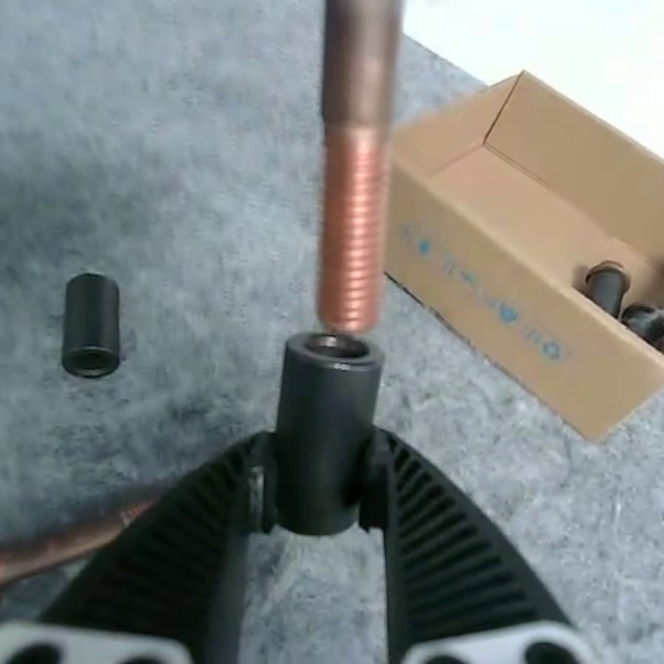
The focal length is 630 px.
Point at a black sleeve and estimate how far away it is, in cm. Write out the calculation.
Pixel: (325, 413)
Edges: (276, 428), (369, 441)
Size in the image = √((369 - 276)² + (441 - 428)²) = 94 px
Real size ≈ 1.8 cm
Depth = focal length × real size / size in the image = 630 × 1.8 / 94 = 12.1 cm
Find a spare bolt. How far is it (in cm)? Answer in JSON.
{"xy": [44, 559], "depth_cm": 16.7}
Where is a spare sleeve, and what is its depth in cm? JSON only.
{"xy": [91, 327], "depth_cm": 21.1}
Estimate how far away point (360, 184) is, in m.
0.081
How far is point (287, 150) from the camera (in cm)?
33.2
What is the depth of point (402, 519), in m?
0.103
